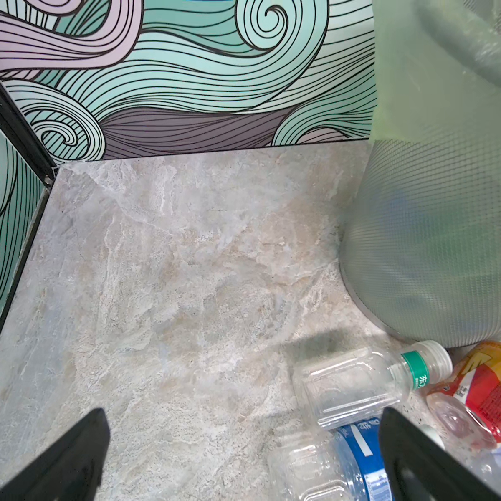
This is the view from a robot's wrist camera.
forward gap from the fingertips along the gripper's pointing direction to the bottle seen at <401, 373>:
14 centimeters
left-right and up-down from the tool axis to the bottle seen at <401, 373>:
right 16 centimeters, down 14 centimeters
